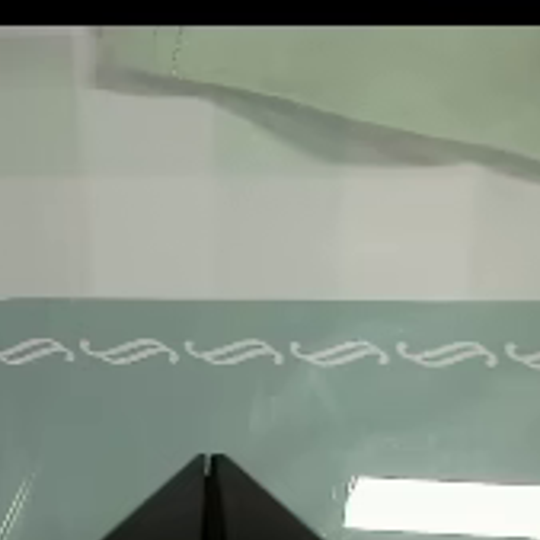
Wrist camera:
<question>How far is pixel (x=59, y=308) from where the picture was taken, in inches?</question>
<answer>10.0</answer>
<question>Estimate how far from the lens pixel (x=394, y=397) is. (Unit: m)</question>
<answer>0.273</answer>
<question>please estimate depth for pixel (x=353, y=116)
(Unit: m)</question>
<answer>0.237</answer>
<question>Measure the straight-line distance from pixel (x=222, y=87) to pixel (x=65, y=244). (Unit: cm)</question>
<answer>7.3</answer>
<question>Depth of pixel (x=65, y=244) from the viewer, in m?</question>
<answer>0.246</answer>
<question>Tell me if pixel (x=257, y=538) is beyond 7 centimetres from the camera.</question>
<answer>Yes.</answer>
